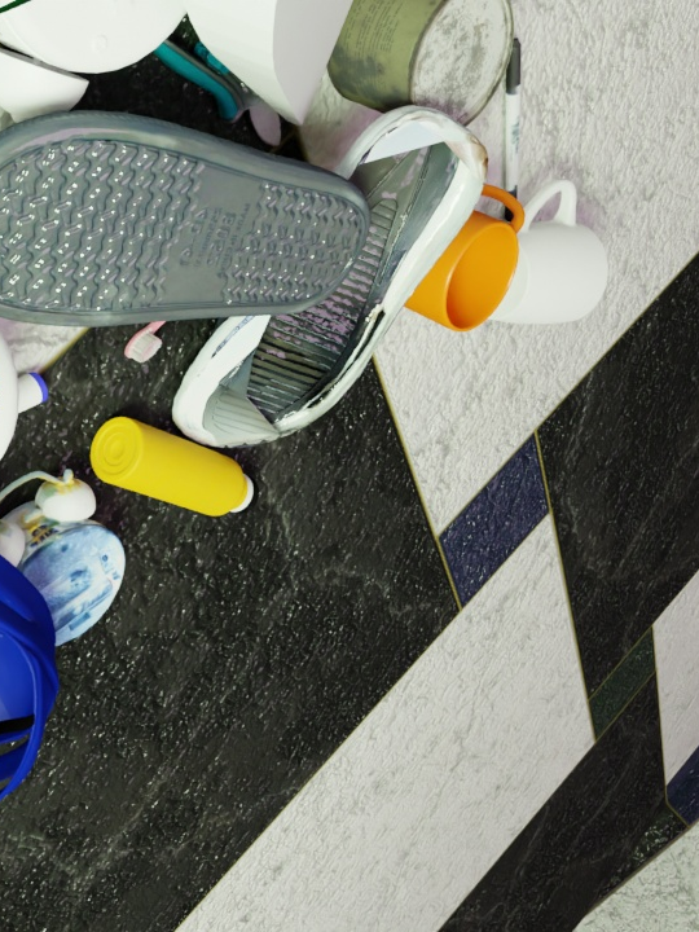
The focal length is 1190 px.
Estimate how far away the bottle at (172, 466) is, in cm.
79.6
